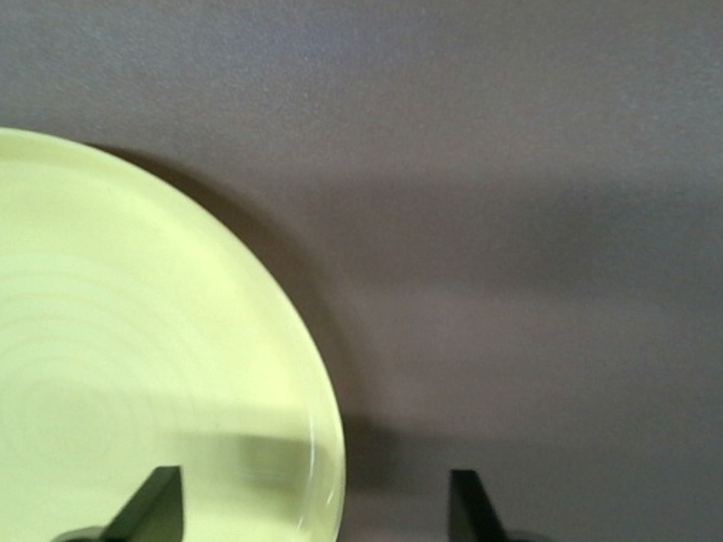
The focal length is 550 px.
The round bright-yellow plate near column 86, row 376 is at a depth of 16.5 centimetres.
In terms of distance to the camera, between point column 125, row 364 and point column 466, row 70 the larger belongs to point column 125, row 364.
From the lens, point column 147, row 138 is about 14.9 centimetres away.
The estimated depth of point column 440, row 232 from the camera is 15.0 centimetres.
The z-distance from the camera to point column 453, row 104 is 14.4 centimetres.
